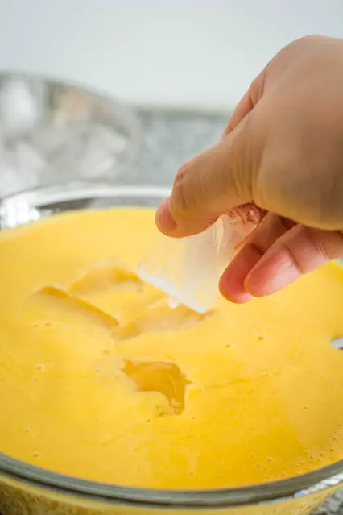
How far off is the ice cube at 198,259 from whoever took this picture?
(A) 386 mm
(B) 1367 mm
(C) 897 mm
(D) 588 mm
A
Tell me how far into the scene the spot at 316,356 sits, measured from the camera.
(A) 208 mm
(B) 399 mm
B
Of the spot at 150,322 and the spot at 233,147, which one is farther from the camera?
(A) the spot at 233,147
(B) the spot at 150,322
B
